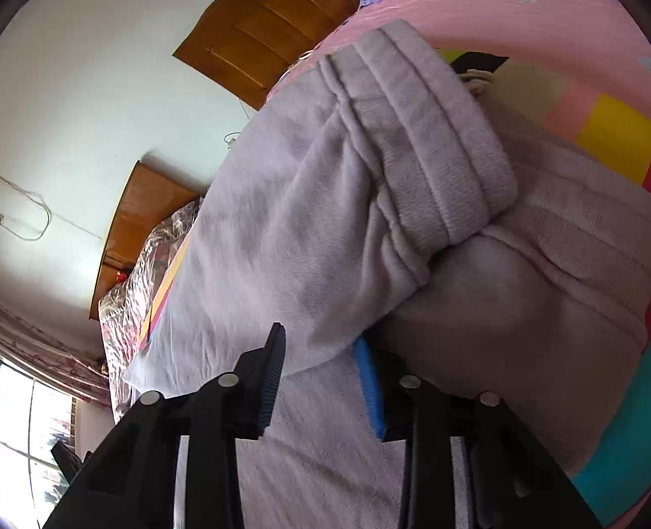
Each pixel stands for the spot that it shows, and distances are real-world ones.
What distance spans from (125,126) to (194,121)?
0.44 metres

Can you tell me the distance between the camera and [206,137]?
130.4 cm

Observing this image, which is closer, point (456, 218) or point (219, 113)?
point (456, 218)

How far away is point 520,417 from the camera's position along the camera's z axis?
6.2 centimetres

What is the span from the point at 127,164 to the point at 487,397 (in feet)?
5.89

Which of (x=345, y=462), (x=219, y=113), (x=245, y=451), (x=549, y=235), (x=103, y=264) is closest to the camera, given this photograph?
(x=549, y=235)

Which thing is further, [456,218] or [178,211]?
[178,211]

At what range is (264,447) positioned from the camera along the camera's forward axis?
0.14 m

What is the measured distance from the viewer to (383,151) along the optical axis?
9.4cm

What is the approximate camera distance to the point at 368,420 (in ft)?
0.34

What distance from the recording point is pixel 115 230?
135.2 cm

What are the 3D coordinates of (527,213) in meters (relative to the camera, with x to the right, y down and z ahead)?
(0.080, -0.021, 0.081)

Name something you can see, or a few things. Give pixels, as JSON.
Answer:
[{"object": "ribbed elastic waistband", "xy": [432, 137]}]

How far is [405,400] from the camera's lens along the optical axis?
0.233 feet

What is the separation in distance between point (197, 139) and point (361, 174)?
1.58 m

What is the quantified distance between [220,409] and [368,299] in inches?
2.64

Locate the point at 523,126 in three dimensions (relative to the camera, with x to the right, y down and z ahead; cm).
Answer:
(9.9, -6.9, 9.1)

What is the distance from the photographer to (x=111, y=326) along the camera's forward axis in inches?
55.66
